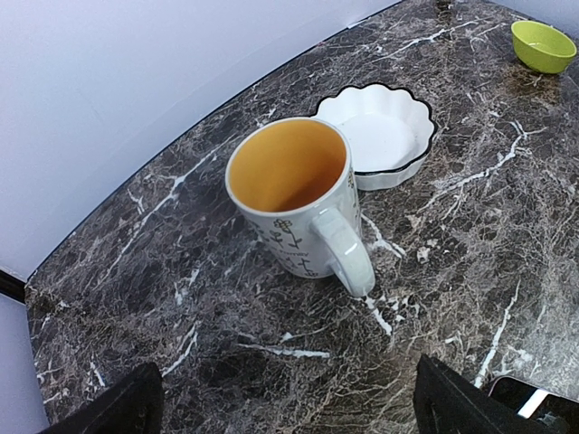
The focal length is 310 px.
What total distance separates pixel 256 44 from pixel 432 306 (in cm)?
46.2

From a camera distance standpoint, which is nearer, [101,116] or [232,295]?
[232,295]

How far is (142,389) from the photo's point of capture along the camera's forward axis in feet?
0.257

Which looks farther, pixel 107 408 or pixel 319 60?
pixel 319 60

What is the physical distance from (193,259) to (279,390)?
0.553 feet

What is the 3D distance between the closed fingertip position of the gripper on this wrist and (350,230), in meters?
0.107

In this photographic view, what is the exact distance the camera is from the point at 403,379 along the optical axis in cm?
21.5

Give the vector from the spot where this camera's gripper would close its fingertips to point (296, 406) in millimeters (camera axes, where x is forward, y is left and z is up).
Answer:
(135, -9, -103)

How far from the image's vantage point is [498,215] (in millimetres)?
255

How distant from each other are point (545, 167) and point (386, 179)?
0.660 feet

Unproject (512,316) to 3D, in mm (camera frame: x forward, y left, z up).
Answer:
(207, -198, -85)

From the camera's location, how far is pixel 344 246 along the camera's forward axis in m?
0.178

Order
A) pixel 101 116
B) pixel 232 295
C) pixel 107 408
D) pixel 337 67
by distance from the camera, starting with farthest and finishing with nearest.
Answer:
pixel 337 67 > pixel 101 116 > pixel 232 295 > pixel 107 408

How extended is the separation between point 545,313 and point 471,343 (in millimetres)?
79

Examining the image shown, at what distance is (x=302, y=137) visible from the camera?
232mm

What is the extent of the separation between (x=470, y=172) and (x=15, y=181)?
0.610m

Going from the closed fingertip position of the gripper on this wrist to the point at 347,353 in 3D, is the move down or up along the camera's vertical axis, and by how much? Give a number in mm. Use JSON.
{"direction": "down", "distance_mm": 59}

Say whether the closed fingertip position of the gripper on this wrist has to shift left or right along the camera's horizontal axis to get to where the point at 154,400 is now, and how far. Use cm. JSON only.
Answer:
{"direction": "left", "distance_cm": 4.5}

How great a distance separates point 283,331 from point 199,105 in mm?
381

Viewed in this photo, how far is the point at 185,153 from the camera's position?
1.423 feet

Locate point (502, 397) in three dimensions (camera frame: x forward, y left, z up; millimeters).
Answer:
(176, -177, -144)

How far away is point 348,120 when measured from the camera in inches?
13.99

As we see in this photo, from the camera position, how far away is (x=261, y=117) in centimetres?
42.5

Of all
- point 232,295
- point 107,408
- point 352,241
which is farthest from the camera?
point 232,295

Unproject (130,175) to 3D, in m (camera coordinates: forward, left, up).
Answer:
(0.472, 0.252, 0.071)

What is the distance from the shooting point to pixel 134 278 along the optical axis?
0.345m
